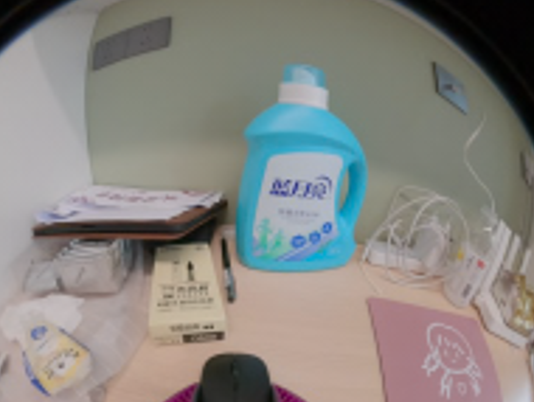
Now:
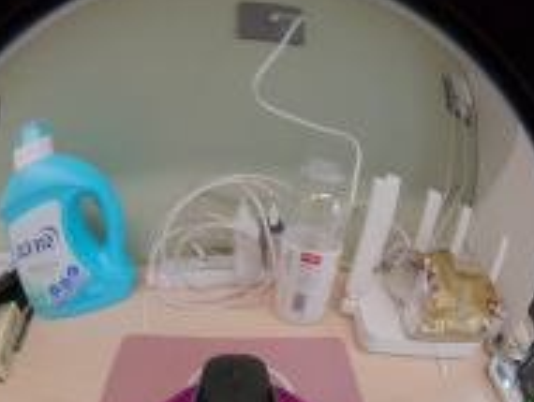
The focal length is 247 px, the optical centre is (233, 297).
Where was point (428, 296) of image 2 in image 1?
[515, 300]
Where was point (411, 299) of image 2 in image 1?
[508, 300]
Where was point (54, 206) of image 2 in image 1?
[338, 161]
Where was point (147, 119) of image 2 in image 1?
[377, 121]
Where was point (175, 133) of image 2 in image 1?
[396, 143]
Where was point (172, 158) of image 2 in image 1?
[390, 161]
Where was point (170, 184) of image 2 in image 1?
[383, 179]
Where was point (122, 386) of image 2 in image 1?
[389, 338]
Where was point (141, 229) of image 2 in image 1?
hidden
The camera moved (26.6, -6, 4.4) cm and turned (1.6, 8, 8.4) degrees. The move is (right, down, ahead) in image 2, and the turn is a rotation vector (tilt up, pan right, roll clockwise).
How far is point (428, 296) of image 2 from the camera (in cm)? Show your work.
Same point in image 1: (515, 300)
Lens distortion: too large to triangulate
Depth by eye ≈ 20.4 cm
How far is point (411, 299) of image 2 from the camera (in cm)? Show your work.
Same point in image 1: (508, 300)
Lens distortion: too large to triangulate
Depth by eye ≈ 22.8 cm
